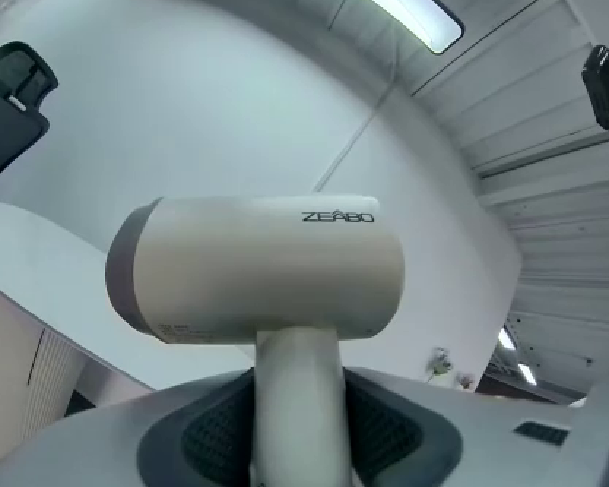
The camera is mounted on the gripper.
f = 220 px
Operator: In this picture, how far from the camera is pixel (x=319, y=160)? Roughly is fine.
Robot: About 101 centimeters from the camera.
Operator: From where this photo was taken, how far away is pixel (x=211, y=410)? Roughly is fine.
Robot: Roughly 6 centimeters.
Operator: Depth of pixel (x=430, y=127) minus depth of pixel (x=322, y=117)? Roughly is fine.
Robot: Estimated 27 centimeters.
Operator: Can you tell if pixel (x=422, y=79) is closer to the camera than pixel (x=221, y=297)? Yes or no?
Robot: No
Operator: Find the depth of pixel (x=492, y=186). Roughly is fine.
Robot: Roughly 136 centimeters from the viewpoint.
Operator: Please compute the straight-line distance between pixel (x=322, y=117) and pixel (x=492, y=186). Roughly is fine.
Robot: Approximately 136 centimeters.
